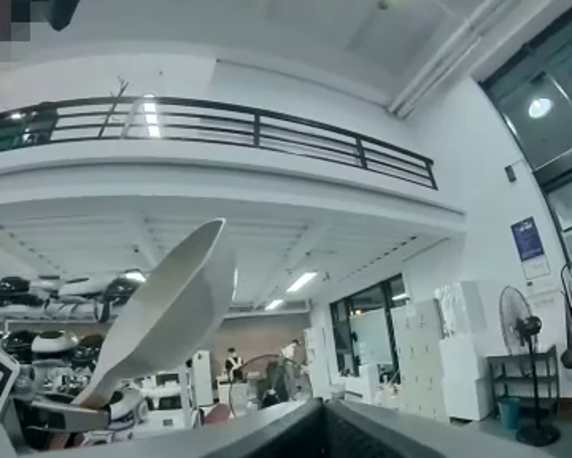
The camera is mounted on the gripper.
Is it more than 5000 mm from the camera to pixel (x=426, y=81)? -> Nope
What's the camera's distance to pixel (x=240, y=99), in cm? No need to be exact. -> 314 cm
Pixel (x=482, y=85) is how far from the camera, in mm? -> 3002 mm
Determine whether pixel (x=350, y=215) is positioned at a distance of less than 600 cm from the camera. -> Yep
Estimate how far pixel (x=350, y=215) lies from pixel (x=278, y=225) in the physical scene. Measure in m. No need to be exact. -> 1.00 m
